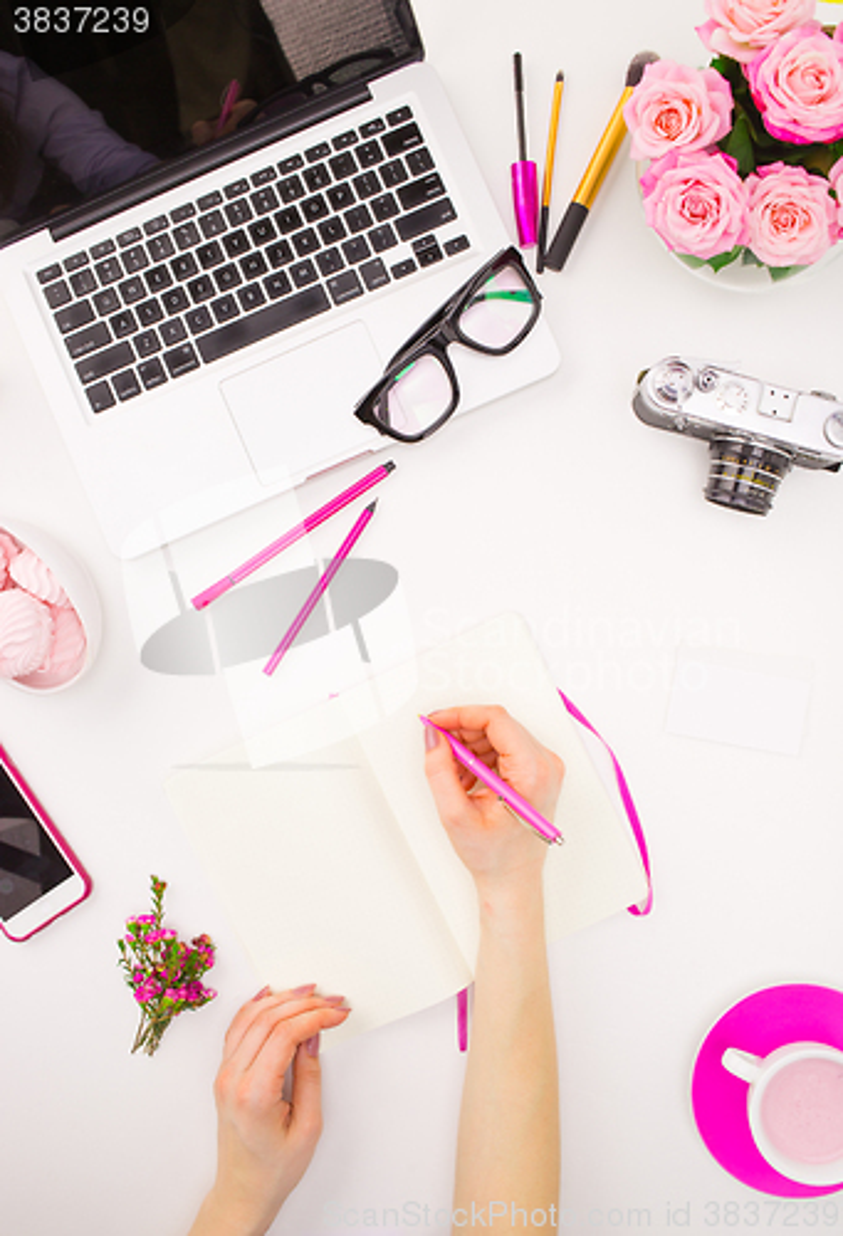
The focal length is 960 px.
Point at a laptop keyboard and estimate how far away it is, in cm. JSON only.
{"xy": [250, 260], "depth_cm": 62.5}
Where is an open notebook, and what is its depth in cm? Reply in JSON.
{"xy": [384, 836], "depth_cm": 66.3}
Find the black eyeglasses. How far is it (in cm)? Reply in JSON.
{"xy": [428, 347], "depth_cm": 62.2}
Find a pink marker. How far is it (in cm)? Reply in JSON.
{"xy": [292, 535], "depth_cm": 65.3}
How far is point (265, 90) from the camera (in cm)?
59.7
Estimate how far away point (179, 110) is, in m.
0.589
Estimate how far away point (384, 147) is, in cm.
62.4
